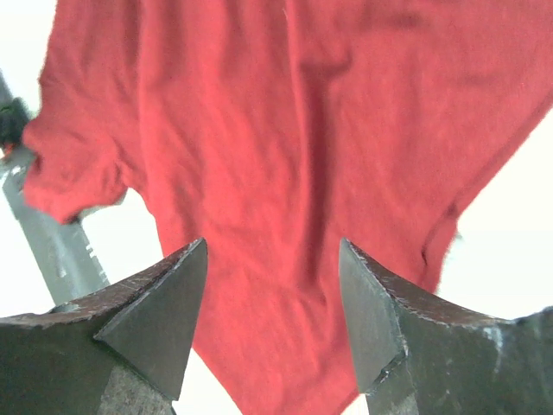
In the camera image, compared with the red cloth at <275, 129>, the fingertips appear lower.
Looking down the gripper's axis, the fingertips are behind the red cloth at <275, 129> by 14.3 cm.
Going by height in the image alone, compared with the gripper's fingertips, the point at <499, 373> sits lower.
